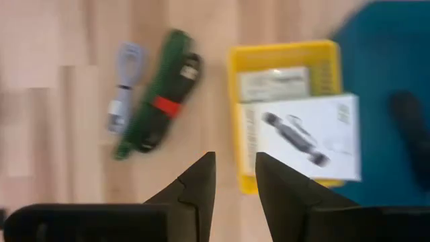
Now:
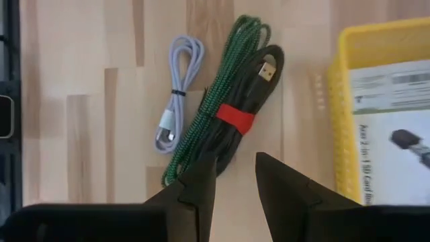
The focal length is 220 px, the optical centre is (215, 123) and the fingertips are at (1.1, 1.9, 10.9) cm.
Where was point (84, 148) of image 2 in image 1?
[45, 133]
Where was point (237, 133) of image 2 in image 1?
[169, 118]
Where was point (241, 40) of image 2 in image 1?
[172, 49]
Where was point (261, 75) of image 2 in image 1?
[186, 76]
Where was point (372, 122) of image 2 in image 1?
[254, 108]
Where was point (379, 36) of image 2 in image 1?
[256, 53]
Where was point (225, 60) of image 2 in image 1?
[162, 64]
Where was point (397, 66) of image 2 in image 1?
[271, 72]
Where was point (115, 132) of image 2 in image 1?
[72, 118]
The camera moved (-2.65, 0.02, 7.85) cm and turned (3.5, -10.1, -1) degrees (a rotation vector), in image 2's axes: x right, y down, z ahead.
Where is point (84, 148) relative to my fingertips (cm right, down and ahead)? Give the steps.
In image 1: (45, 133)
Lens distortion: small, but the shift is too small to rely on once the turn is undone
Depth by eye ≈ 22.9 cm
Right of the camera ≈ -13.8 cm
Down from the camera ≈ 2.6 cm
From the fingertips = (right, down, depth) − fingertips = (-13.8, 2.6, 22.9) − (1.1, 1.9, 10.9) = (-14.9, 0.7, 12.0) cm
Is that point where the fingertips would close? no
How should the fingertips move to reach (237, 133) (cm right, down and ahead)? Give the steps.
In image 1: (169, 118)
Lens distortion: small
Without the rotation = (169, 118) rotated by (-3.5, 10.1, 1) degrees = (208, 131)
Disparity in x = 208 − 237 = -29 px
Pixels from centre = 208 − 215 = -7 px
Depth = (focal length × move right − pixels from centre × move ahead) / disparity = (220 × (-2.65) − (-7) × 7.85) / (-29) = (-583 − (-54.95)) / (-29) = -528.05 / (-29) = 18.2 cm
Right of the camera = (x − centre x) × depth / focal length = (237 − 215) × 18.2 / 220 = 1.8 cm
Down from the camera = (y − centre y) × depth / focal length = (133 − 123) × 18.2 / 220 = 0.8 cm
From the fingertips = (right, down, depth) − fingertips = (1.8, 0.8, 18.2) − (1.1, 1.9, 10.9) = (0.7, -1.1, 7.3) cm
Is that point where the fingertips would close? no
